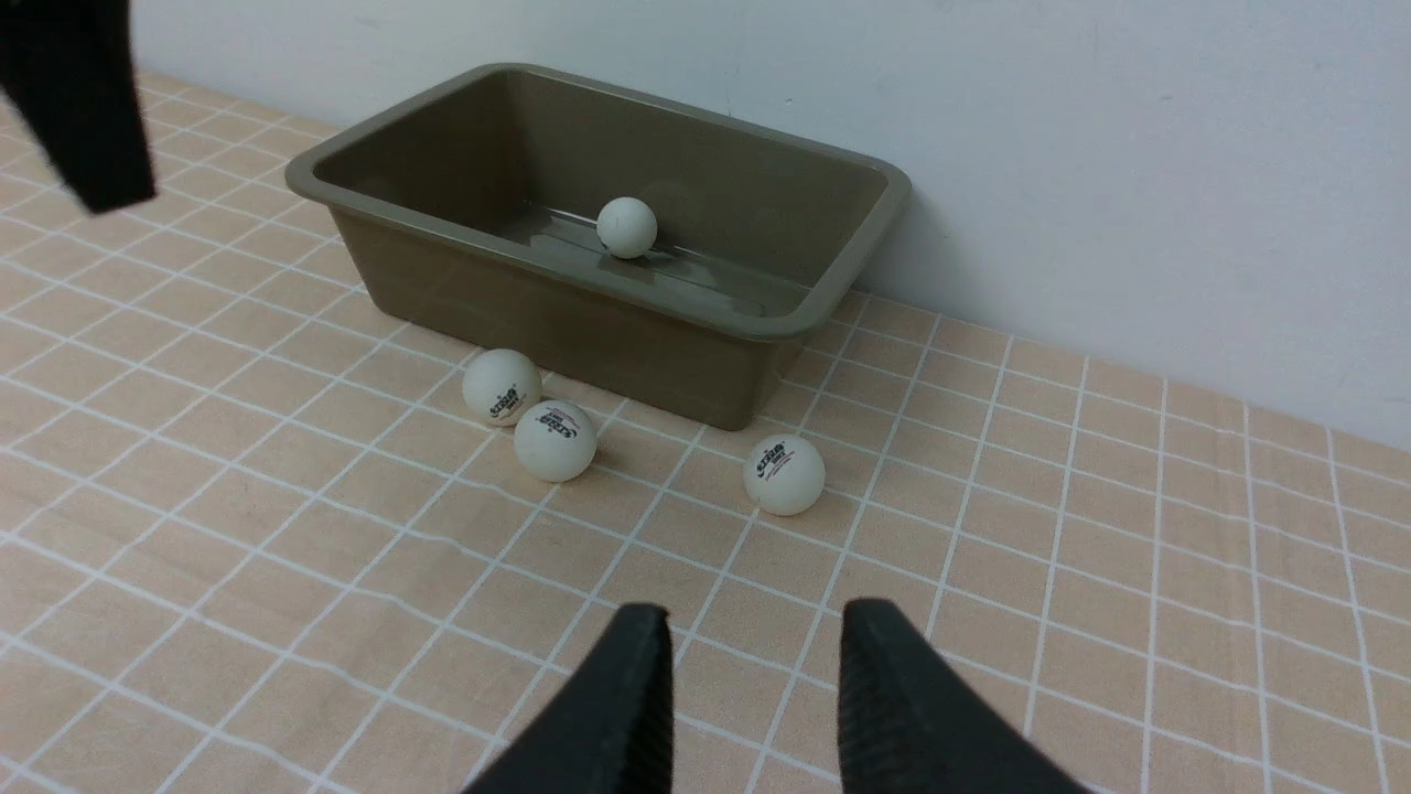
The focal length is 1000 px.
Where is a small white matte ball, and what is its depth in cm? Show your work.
Position in the image: (556, 433)
Edge pixels: (555, 400), (555, 482)
Size in pixels = 482 - 400 = 82 px
Physical size: about 3.9 cm
Distance = focal length * physical size / size in pixels = 1000 * 3.9 / 82 = 47.6 cm
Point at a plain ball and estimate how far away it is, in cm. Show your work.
Position in the image: (624, 218)
Edge pixels: (605, 205), (648, 248)
Size in pixels = sqrt((648 - 605)^2 + (248 - 205)^2) = 61 px
Physical size: about 4.0 cm
Distance = focal length * physical size / size in pixels = 1000 * 4.0 / 61 = 65.6 cm
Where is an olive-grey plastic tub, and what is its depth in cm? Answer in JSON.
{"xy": [467, 183], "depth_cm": 66.8}
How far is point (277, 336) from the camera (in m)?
0.567
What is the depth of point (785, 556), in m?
0.478
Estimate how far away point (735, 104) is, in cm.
65.2
